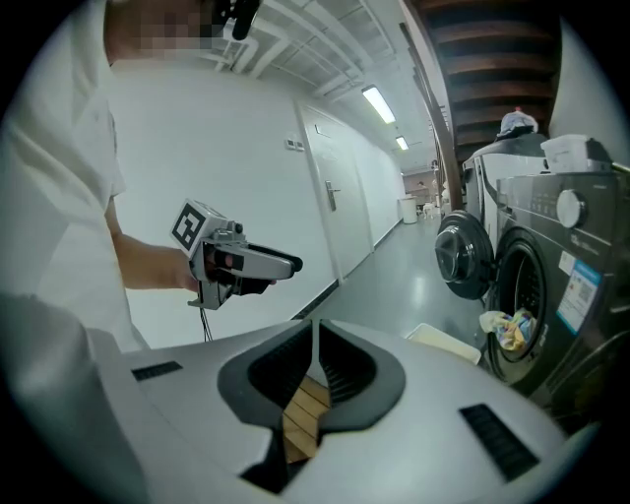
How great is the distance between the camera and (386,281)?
4.951 ft

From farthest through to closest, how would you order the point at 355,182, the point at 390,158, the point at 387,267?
the point at 390,158 → the point at 355,182 → the point at 387,267

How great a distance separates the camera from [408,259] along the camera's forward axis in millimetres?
1860

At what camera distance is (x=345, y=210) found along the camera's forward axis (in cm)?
179.8

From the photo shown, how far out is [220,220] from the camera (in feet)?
0.645

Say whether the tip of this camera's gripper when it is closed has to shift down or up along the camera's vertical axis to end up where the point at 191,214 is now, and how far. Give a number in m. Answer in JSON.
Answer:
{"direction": "up", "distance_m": 0.103}

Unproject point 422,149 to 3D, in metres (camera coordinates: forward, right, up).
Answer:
(3.752, 3.601, 3.393)

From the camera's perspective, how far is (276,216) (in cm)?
108.6

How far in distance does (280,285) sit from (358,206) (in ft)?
5.359

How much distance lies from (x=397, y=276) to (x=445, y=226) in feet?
3.108

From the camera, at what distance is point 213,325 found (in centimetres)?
72.7

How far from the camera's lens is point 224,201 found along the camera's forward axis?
31.68 inches

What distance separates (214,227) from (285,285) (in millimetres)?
1007

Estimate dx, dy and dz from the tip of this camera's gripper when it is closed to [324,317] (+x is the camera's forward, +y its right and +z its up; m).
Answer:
(1.111, 0.086, -0.527)

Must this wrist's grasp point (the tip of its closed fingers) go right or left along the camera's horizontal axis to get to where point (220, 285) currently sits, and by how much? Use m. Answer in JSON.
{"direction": "left", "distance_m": 0.133}

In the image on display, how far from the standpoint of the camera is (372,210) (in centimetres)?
249.6

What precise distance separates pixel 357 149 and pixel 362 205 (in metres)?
1.033

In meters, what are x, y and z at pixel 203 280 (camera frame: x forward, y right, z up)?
(0.176, -0.155, -0.041)

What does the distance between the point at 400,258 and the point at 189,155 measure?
2458 millimetres

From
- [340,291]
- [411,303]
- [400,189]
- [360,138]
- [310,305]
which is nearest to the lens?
[411,303]

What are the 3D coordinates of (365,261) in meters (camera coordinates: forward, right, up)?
(2.157, 0.757, -0.165)

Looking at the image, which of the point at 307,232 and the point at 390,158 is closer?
the point at 307,232

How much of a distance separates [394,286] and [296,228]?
1.103 meters

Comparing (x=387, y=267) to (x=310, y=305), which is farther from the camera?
(x=387, y=267)

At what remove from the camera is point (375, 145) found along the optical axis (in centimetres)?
295.0

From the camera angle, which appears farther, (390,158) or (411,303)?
(390,158)

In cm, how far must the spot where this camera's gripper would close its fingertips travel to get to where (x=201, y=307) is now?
19.8
